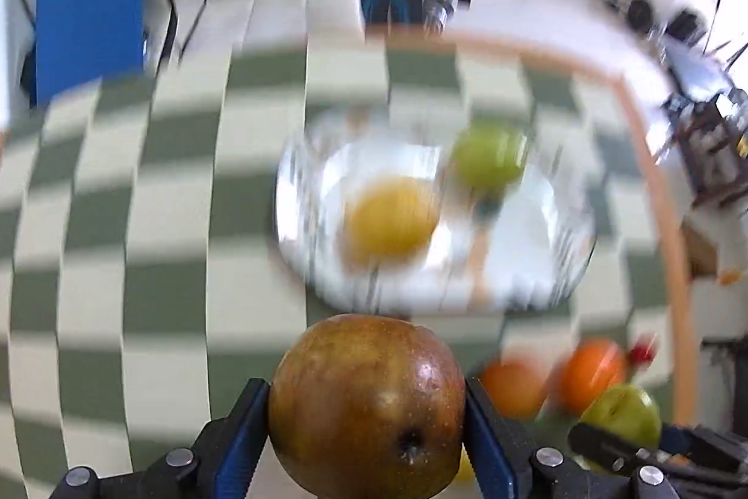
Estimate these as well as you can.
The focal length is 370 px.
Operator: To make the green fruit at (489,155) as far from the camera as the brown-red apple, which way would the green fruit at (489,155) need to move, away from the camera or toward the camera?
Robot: Toward the camera
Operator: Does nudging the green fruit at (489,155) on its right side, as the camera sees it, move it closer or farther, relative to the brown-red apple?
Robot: Closer
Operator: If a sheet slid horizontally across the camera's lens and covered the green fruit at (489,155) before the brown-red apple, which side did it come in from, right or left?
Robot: Right
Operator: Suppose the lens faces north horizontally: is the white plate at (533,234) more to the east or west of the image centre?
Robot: East
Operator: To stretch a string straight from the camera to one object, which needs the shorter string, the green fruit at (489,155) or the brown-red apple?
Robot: The brown-red apple
